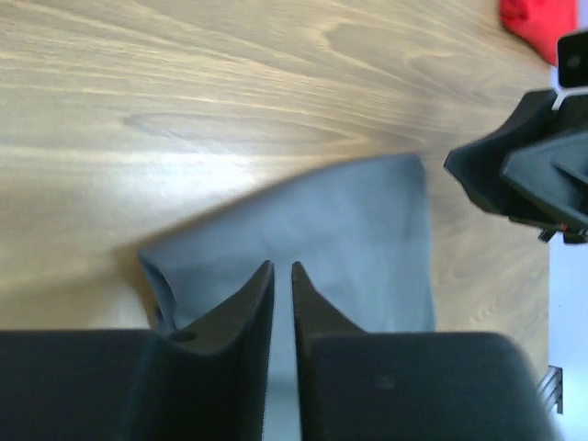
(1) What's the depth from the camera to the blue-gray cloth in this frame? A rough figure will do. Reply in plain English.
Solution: About 0.27 meters.
